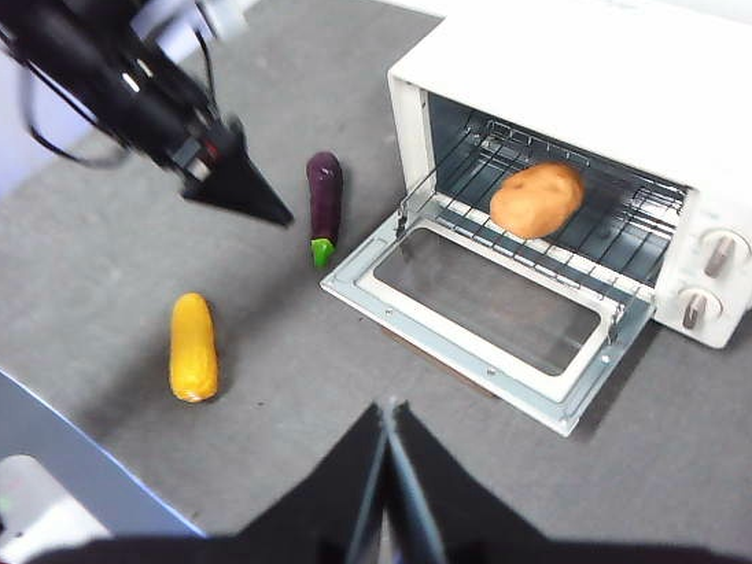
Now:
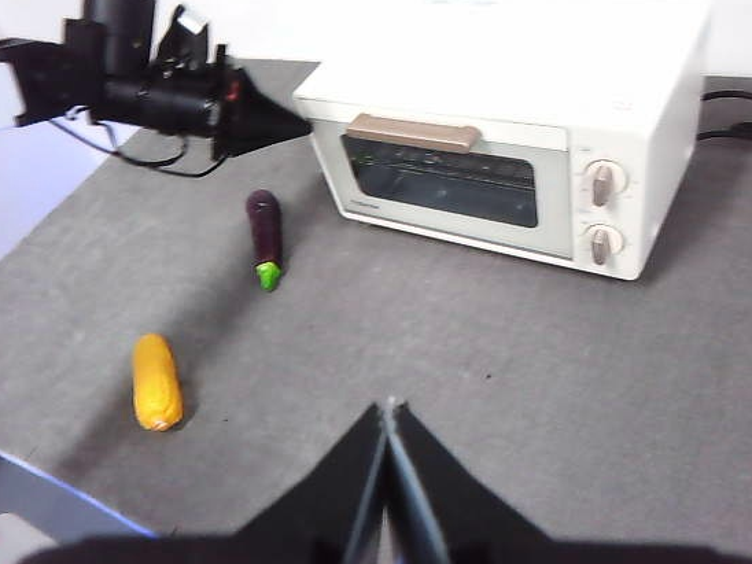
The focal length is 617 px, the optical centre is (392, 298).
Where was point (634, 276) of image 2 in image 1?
[720, 345]
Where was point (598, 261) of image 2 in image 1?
[688, 325]
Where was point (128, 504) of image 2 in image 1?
[151, 474]
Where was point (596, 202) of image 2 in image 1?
[707, 271]
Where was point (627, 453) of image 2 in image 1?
[677, 536]
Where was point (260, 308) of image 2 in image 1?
[308, 286]
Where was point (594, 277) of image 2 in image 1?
[673, 334]
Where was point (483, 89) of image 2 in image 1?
[611, 118]
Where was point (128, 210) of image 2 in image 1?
hidden
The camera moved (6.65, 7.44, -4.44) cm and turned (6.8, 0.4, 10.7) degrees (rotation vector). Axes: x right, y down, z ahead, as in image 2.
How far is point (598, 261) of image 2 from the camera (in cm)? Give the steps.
In image 1: (688, 325)
Lens distortion: small
Corrected for the turn = (688, 325) rotated by (-6.8, -0.4, -10.7) degrees = (691, 343)
Shift in x = 691 - 598 = 93 px
Pixels from centre = 691 - 392 = 299 px
Depth = (focal length * move right - pixels from centre * move ahead) / shift = (617 * 6.65 - 299 * (-4.44)) / 93 = (4103.05 - (-1327.56)) / 93 = 5430.61 / 93 = 58.4 cm
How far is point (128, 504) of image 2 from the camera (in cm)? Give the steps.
In image 1: (151, 474)
Lens distortion: small
Corrected for the turn = (151, 474) rotated by (-6.8, -0.4, -10.7) degrees = (180, 602)
Shift in y = 602 - 504 = 98 px
Pixels from centre = 602 - 298 = 304 px
Depth = (focal length * move down - pixels from centre * move ahead) / shift = (617 * 7.44 - 304 * (-4.44)) / 98 = (4590.48 - (-1349.76)) / 98 = 5940.24 / 98 = 60.6 cm
